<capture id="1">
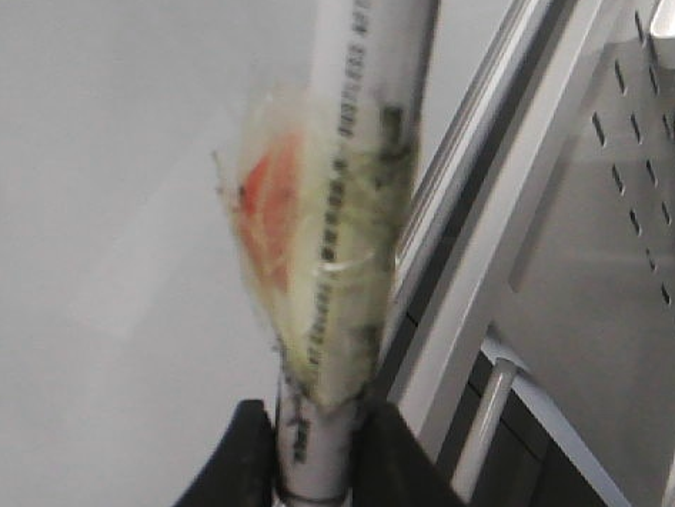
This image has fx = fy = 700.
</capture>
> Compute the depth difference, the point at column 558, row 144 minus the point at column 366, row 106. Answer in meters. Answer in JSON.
{"estimate_m": 0.234}
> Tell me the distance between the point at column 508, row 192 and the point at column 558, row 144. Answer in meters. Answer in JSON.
{"estimate_m": 0.043}
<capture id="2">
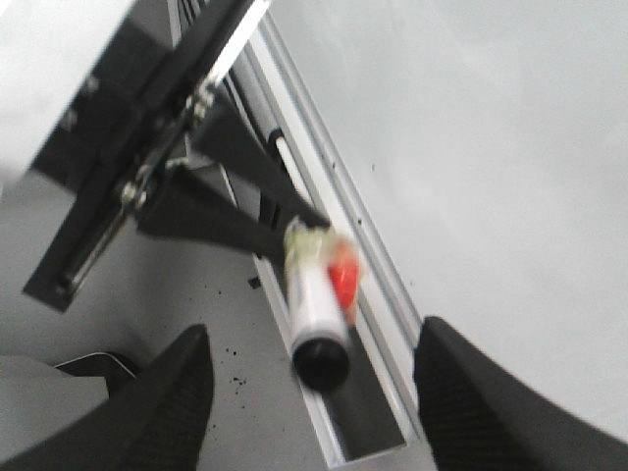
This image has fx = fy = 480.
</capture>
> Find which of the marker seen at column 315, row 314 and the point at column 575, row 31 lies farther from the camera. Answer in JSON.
{"estimate": "point at column 575, row 31"}
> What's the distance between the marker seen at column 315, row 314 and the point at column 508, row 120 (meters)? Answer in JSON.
{"estimate_m": 0.118}
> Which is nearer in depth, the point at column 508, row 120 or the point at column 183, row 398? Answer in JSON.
{"estimate": "point at column 183, row 398"}
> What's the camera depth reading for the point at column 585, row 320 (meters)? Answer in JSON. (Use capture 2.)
{"estimate_m": 0.177}
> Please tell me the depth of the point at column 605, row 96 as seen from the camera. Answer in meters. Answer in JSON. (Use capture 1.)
{"estimate_m": 0.378}
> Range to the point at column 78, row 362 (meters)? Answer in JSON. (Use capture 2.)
{"estimate_m": 0.988}
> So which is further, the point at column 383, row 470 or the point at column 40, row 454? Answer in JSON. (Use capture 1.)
{"estimate": "point at column 40, row 454"}
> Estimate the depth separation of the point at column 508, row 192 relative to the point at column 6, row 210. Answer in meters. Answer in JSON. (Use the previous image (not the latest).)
{"estimate_m": 0.134}
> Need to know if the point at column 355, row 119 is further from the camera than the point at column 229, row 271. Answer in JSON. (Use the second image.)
{"estimate": false}
